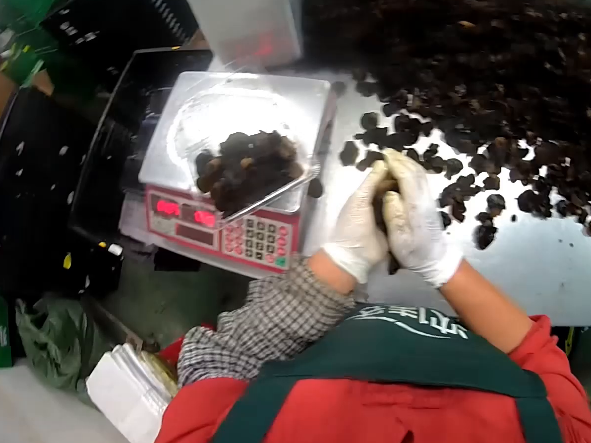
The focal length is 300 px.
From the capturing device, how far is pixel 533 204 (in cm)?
42.7

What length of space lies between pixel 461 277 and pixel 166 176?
447mm

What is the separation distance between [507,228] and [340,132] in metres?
0.354

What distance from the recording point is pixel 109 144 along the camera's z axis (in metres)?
0.829

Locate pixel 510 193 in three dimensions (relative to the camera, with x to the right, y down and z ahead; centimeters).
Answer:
(38.4, -4.5, 44.7)

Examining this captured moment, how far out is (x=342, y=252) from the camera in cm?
31.5

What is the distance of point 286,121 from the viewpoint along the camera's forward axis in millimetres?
432

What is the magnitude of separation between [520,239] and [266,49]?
0.589m

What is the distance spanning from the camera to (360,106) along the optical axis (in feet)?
1.749

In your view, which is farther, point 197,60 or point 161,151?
point 197,60

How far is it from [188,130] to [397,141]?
0.361m

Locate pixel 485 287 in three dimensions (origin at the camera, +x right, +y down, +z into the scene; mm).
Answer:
(207, 79, 285)

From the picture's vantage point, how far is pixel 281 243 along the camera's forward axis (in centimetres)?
46.1

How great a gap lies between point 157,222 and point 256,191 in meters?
0.243

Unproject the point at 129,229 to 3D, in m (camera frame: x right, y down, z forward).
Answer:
(-0.550, 0.037, 0.893)

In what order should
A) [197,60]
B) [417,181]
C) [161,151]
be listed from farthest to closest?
1. [197,60]
2. [161,151]
3. [417,181]

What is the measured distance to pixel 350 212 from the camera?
12.00 inches

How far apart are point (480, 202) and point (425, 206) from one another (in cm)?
24.9

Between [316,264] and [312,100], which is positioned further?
[312,100]

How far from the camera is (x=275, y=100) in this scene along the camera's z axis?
445 mm

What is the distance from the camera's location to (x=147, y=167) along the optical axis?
48.2 cm

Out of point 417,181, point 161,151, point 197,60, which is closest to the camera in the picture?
point 417,181
